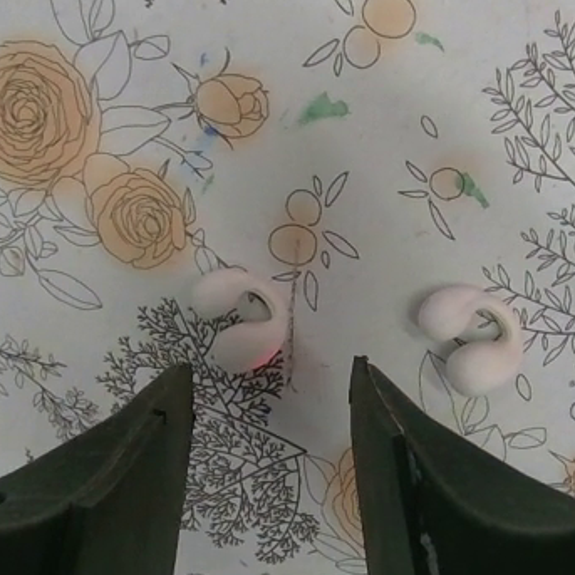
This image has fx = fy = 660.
Question: The whitish earbud at pixel (483, 364), left or right of the fingertips, and how much?
Answer: right by 5.1cm

Question: Determine the axial distance between the fingertips and the whitish earbud at pixel (483, 364).
Answer: roughly 0.9cm

